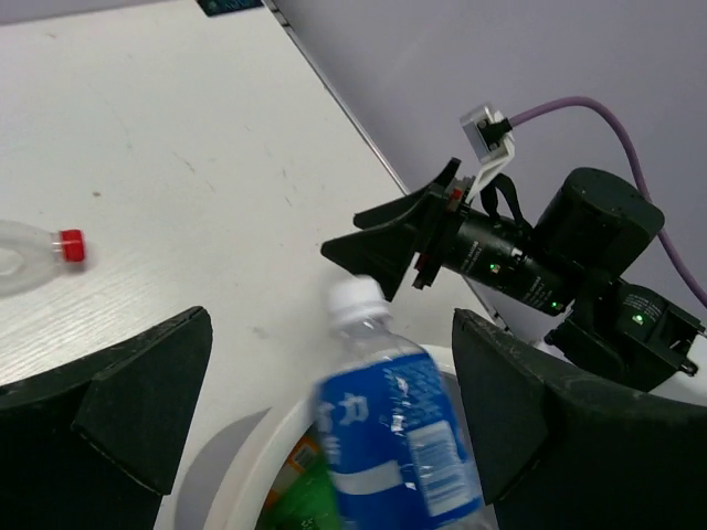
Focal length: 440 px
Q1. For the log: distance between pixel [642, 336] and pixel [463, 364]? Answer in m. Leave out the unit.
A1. 0.249

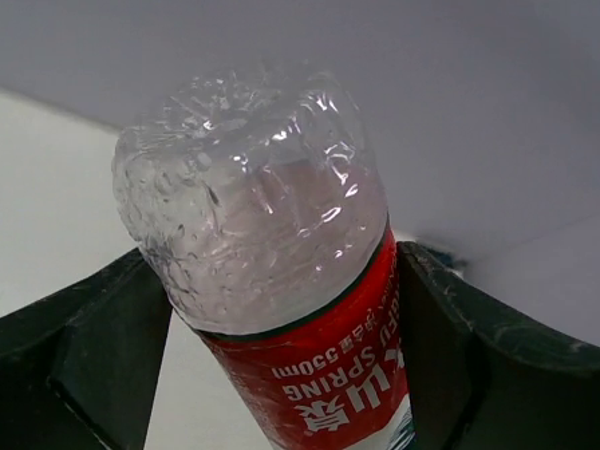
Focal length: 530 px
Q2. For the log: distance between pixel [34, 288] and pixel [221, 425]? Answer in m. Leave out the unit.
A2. 0.220

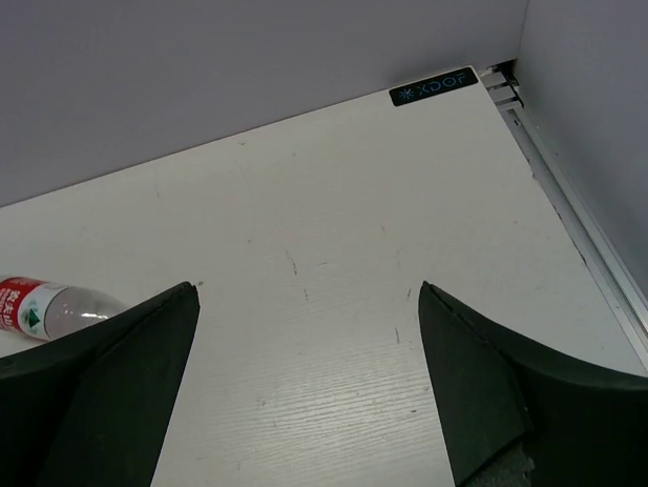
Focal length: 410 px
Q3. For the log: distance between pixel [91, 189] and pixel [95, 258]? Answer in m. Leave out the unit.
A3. 0.122

